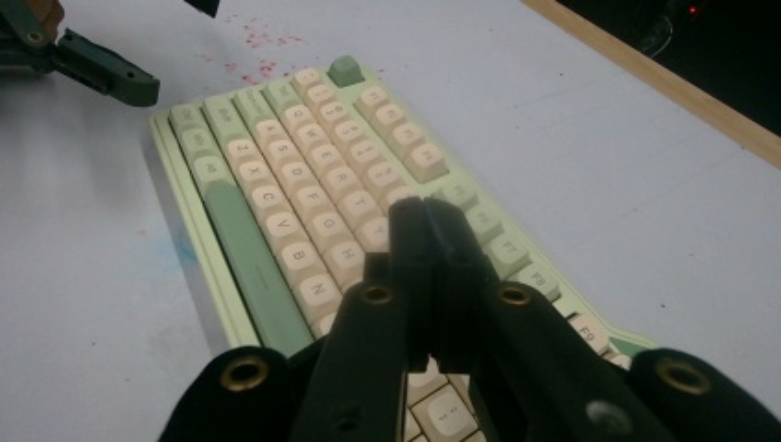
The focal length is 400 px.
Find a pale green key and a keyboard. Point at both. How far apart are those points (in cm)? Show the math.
Pale green key: at (282, 330), depth ≈ 15.5 cm
Keyboard: at (293, 153), depth ≈ 21.4 cm
Difference across the image ≈ 7.9 cm
Depth difference = 21.4 − 15.5 = 5.9 cm
Total distance = √(difference across the image² + depth difference²) = √(7.9² + 5.9²) = 9.9 cm
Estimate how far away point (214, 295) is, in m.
0.169
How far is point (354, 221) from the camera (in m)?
0.192
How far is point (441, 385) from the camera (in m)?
0.147
